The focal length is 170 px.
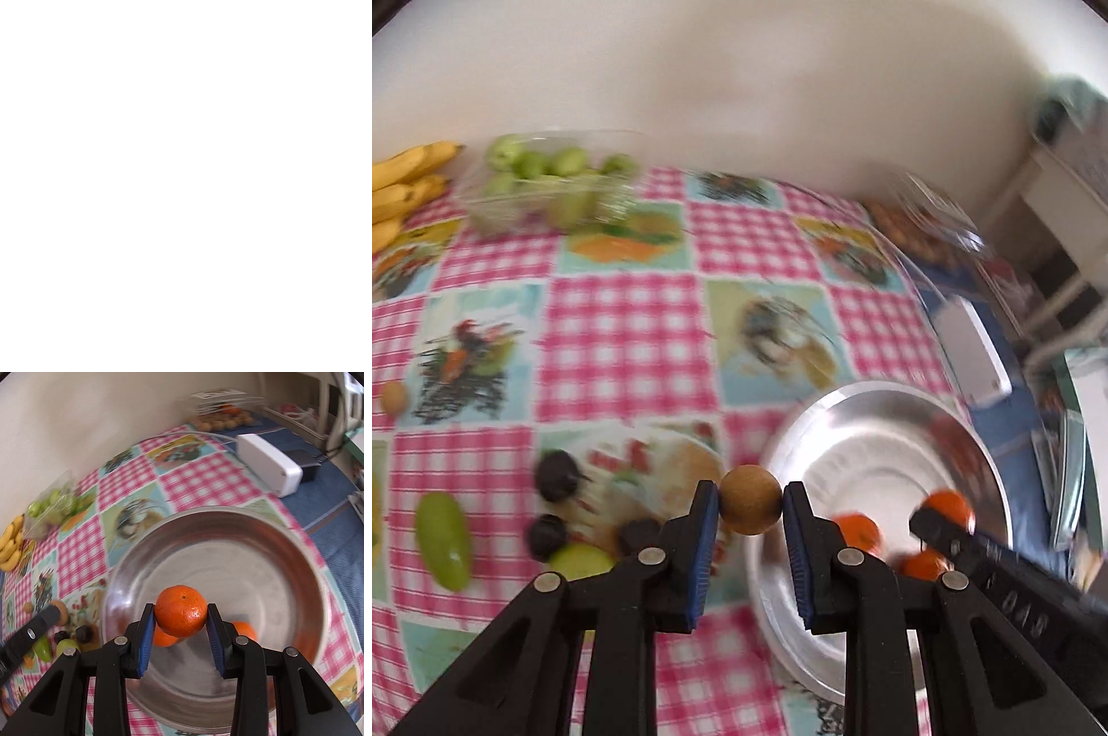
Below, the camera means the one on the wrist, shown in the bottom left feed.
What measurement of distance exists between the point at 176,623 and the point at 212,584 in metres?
0.09

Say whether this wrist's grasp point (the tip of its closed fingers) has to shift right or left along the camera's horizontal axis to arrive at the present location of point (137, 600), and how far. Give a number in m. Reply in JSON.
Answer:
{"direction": "left", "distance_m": 0.053}

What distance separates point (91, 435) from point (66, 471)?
4.52 inches

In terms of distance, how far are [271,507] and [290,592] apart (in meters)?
0.12

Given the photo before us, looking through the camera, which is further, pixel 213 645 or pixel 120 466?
pixel 120 466

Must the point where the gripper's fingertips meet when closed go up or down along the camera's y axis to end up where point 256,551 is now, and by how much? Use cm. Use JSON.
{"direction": "up", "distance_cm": 4.7}

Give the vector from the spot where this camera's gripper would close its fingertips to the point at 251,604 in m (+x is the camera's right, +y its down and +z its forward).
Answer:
(0.074, 0.008, 0.036)

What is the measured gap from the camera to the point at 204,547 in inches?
7.88

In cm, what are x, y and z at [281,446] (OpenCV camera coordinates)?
(19.6, -21.6, 24.6)

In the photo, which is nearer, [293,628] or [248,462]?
[293,628]

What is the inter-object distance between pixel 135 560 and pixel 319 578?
0.20m

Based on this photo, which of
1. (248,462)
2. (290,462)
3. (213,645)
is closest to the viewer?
(213,645)

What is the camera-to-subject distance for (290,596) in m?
0.15

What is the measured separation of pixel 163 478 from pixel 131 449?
0.612 ft

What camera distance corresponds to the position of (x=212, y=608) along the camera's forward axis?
0.11 m

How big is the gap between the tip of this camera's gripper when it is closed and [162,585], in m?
0.07

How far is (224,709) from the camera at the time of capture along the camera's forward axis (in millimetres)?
113

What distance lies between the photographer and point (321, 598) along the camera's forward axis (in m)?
0.11

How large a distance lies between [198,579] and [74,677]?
0.516 ft

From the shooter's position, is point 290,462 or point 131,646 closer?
point 131,646

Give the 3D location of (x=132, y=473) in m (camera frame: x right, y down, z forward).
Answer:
(-0.098, -0.164, 0.309)

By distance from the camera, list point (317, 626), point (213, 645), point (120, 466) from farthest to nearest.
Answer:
point (120, 466), point (317, 626), point (213, 645)

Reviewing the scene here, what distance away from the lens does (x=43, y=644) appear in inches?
7.42

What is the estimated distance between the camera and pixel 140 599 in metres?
0.20

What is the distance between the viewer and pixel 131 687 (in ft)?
0.43

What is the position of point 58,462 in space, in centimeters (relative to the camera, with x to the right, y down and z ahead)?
(-32.4, -25.0, 32.2)

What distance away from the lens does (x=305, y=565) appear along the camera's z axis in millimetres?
134
